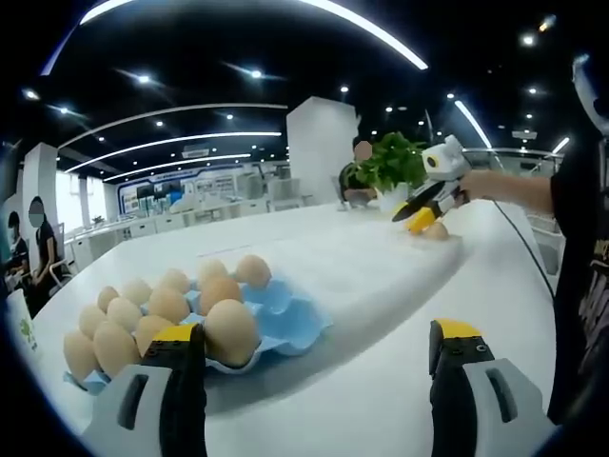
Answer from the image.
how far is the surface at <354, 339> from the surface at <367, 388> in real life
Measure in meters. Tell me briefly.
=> Best guess: 0.05 metres.
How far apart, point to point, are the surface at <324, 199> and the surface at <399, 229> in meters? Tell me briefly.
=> About 3.05 metres, straight-line.
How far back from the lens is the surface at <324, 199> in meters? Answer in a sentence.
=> It's 3.37 metres away.
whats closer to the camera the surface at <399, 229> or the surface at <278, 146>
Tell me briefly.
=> The surface at <399, 229>.
